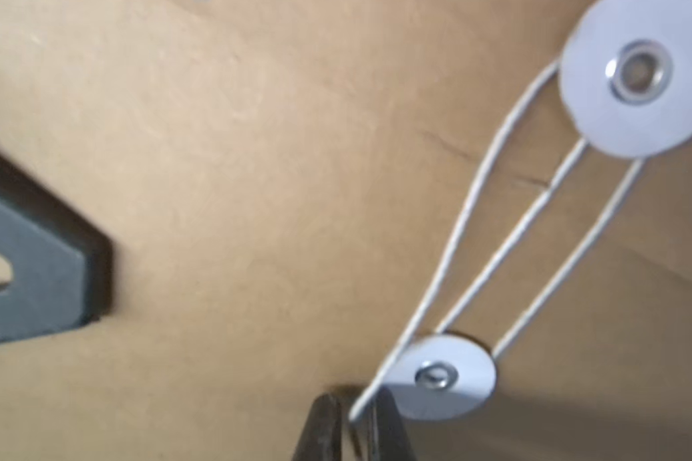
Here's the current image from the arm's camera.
Cropping away the lower part of the picture bit by bit, which of the larger disc @ (647, 69) or the smaller white disc @ (445, 377) is the last to remain?
[A] the larger disc
[B] the smaller white disc
=> [A] the larger disc
To slide the larger disc @ (647, 69) toward the centre of the photo, which side of it should you push on, left or right?
[A] left
[B] right
=> [B] right
As the camera sees it, on which side, left or right, is the smaller white disc @ (445, 377) free to be touched without a sideways swipe also catching the larger disc @ (647, 69)?
[A] left
[B] right
=> [A] left
